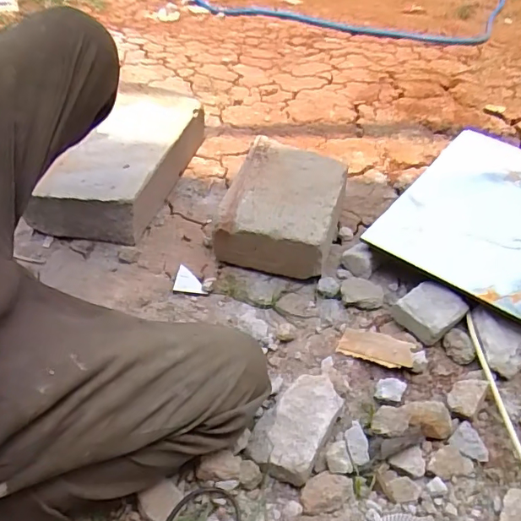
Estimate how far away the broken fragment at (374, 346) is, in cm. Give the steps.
Endpoints: (340, 338), (413, 360)
Physical size ≈ 12.5 cm
Apparent size = √((413 − 340)² + (360 − 338)²) = 76 px
Focal length ≈ 500 px
Distance from the camera = focal length × physical size ÷ apparent size = 500 × 12.5 ÷ 76 = 82.2 cm
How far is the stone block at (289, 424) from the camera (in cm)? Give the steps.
Endpoints: (324, 374), (274, 477)
Physical size ≈ 15.8 cm
Apparent size = √((324 − 274)² + (477 − 374)²) = 114 px
Distance from the camera = focal length × physical size ÷ apparent size = 500 × 15.8 ÷ 114 = 69.3 cm
